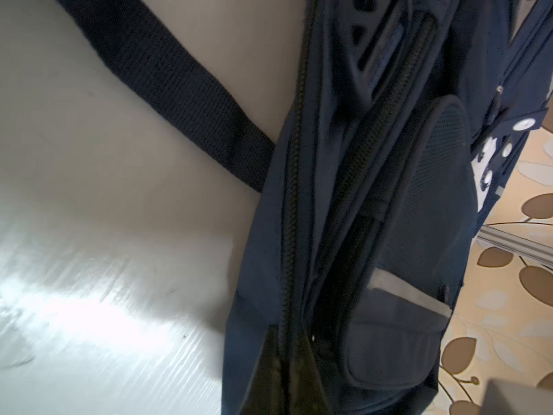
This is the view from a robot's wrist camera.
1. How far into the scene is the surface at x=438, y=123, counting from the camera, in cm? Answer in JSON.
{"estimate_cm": 12.0}
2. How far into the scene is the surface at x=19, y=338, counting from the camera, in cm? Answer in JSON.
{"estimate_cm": 8.6}
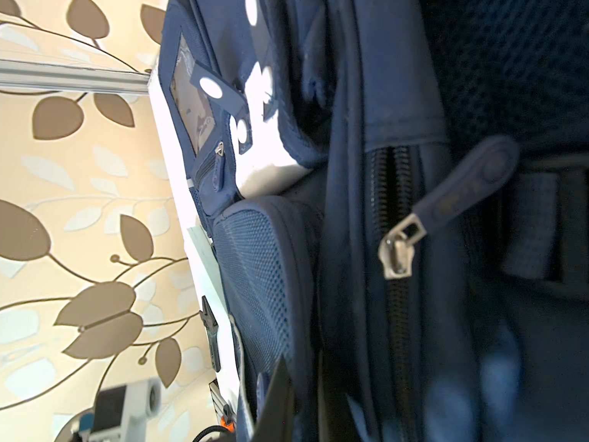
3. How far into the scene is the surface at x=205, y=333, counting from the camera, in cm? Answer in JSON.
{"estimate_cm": 71.0}
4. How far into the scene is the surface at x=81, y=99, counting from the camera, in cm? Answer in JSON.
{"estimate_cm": 56.4}
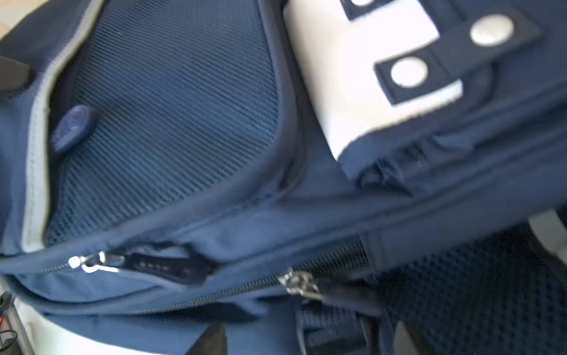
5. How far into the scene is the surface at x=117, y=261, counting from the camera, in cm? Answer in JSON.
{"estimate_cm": 11.3}
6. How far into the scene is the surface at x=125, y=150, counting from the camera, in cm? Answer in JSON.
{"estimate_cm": 12.6}
